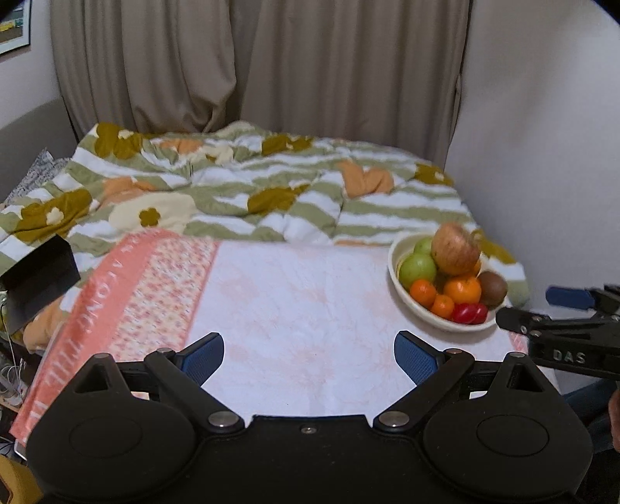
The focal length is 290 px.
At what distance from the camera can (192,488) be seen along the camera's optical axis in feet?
0.127

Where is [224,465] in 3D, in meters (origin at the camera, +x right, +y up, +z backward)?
(-0.017, -0.039, -0.046)

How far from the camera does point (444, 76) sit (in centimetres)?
108.8

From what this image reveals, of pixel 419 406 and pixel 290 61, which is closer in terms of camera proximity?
pixel 419 406

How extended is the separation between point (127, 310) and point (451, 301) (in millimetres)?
441

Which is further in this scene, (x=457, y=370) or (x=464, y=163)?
(x=464, y=163)

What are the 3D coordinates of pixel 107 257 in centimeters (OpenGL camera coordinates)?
(-33.1, 2.1, -39.3)

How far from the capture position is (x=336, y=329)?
1.168 feet

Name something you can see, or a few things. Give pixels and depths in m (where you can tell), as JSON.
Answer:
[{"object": "black box", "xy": [37, 281]}, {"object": "bowl", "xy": [399, 285], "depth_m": 0.368}, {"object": "cloth", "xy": [302, 302], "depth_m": 0.382}, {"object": "white wall", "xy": [550, 136]}]

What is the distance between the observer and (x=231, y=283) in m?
0.396

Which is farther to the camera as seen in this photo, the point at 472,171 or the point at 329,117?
the point at 329,117

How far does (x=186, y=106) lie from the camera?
117.5 cm

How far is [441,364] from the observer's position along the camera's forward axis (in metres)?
0.098

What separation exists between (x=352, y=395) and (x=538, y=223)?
882 mm

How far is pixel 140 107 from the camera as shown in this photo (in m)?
1.100

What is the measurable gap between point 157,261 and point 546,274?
1034 mm

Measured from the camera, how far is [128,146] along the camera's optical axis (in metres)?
0.893

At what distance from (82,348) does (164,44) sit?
1351 mm
